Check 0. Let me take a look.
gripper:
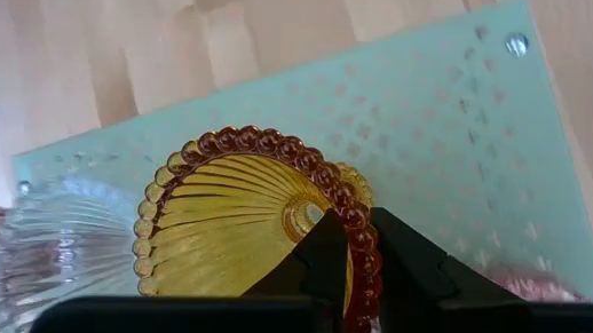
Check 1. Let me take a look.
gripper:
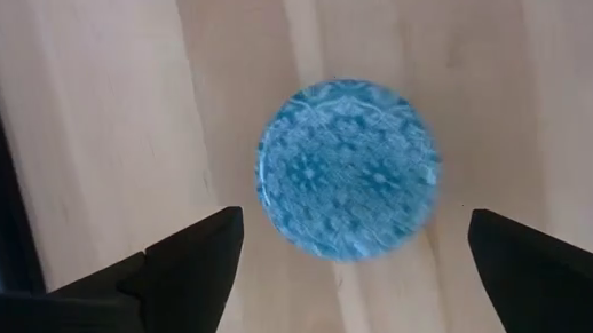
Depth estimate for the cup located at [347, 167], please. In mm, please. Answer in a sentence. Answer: The estimated depth of the cup located at [347, 167] from the camera is 119 millimeters.
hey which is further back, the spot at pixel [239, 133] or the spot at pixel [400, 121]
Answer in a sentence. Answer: Of the spot at pixel [239, 133] and the spot at pixel [400, 121], the one sitting further away is the spot at pixel [239, 133].
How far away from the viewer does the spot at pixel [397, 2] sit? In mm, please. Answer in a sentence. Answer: The spot at pixel [397, 2] appears at a camera distance of 147 millimeters.
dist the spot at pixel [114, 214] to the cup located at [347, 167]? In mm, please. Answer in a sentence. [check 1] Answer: The spot at pixel [114, 214] and the cup located at [347, 167] are 120 millimeters apart.
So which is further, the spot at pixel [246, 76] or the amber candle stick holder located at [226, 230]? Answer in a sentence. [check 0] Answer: Between the spot at pixel [246, 76] and the amber candle stick holder located at [226, 230], the more distant from the lens is the spot at pixel [246, 76].
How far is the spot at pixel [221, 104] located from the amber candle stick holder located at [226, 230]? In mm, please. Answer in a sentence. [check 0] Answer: Measured in 3D, the distance from the spot at pixel [221, 104] to the amber candle stick holder located at [226, 230] is 112 millimeters.
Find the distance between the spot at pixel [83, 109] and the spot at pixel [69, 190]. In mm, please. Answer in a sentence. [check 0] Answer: The actual distance between the spot at pixel [83, 109] and the spot at pixel [69, 190] is close to 316 millimeters.
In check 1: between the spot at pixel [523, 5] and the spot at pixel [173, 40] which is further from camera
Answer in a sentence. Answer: Out of the spot at pixel [523, 5] and the spot at pixel [173, 40], the one further from the camera is the spot at pixel [173, 40].
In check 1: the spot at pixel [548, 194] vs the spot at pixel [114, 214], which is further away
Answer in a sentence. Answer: Between the spot at pixel [548, 194] and the spot at pixel [114, 214], the object deeper in the scene is the spot at pixel [114, 214].
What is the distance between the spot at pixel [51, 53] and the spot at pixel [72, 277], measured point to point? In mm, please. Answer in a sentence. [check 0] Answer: The segment joining the spot at pixel [51, 53] and the spot at pixel [72, 277] has a length of 383 millimeters.
